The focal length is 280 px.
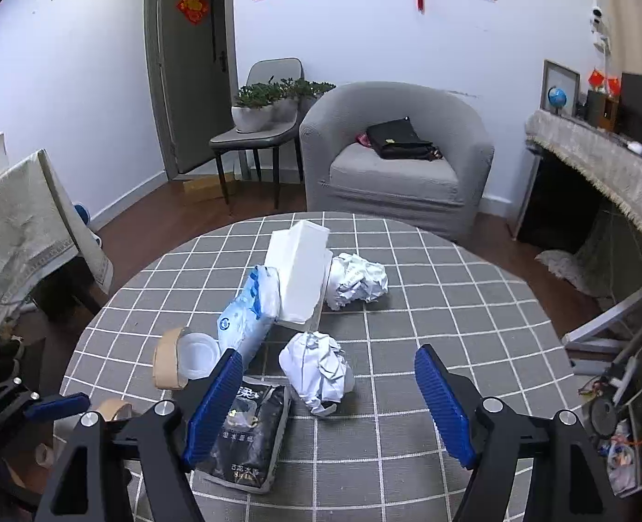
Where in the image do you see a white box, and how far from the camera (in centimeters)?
(302,276), 19.7 centimeters

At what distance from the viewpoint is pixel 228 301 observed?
0.26 meters

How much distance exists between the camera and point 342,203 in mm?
1079

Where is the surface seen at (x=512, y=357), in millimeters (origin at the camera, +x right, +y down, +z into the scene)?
(164, 81, 193)

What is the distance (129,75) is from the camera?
142.1cm

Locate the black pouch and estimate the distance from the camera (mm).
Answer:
[246, 437], 138 mm

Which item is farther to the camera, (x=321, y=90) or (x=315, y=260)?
(x=321, y=90)

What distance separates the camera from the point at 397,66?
46.93 inches

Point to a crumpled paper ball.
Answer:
[317,370]

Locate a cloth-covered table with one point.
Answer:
(9, 225)

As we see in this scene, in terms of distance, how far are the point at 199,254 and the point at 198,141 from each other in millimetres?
2482

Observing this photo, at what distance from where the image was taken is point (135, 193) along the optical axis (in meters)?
1.87

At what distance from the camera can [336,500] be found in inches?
4.89

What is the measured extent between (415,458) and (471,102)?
5.185 feet

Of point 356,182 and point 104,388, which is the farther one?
point 356,182

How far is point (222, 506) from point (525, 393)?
234 mm

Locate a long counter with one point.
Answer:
[620,169]

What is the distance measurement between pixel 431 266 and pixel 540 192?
49.12 inches

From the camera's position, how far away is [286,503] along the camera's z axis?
0.402 ft

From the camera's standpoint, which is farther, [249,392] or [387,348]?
[387,348]

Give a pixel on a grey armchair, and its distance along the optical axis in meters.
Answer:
(394,178), 0.967 meters

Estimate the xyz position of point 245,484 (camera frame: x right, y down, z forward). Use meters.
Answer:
(-0.043, 0.122, 0.116)

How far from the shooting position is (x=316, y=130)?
92.1cm
